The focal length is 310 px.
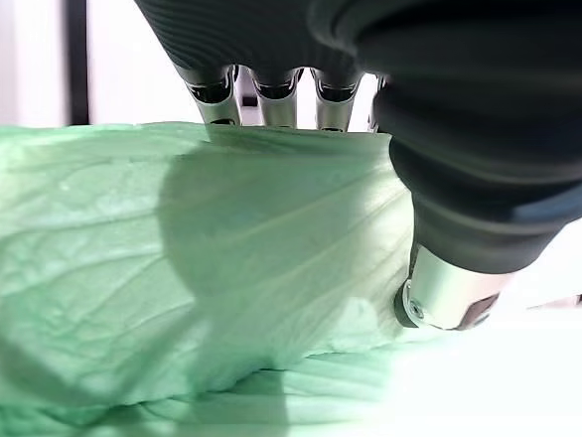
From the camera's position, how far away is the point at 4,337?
110 mm

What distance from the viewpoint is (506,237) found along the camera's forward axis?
2.52 inches

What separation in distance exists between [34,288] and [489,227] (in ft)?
0.547

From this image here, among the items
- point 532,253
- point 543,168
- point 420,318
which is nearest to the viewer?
point 543,168

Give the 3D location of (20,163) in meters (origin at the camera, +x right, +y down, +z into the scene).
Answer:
(-0.098, -0.020, 0.119)

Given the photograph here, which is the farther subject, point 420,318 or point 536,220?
point 420,318

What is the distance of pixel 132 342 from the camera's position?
0.115 m

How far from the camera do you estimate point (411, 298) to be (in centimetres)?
10.2

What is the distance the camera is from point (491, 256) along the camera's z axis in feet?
0.238

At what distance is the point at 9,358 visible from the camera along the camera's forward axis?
9.8 centimetres

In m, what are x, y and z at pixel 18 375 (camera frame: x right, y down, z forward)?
(-0.079, 0.046, 0.092)

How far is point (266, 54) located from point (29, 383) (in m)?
0.117

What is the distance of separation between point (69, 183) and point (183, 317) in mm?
64

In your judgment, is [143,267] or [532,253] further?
[143,267]

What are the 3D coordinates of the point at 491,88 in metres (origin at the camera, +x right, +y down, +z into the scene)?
(0.038, -0.025, 0.059)

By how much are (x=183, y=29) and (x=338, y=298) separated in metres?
0.095

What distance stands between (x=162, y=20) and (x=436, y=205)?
72mm

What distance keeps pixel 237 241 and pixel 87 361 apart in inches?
2.68

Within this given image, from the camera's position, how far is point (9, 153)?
4.67 inches

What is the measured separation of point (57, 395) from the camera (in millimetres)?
97

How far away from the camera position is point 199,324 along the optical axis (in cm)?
11.4

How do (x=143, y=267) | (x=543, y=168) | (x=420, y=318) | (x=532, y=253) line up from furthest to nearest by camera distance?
(x=143, y=267)
(x=420, y=318)
(x=532, y=253)
(x=543, y=168)

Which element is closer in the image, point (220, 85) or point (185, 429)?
point (185, 429)
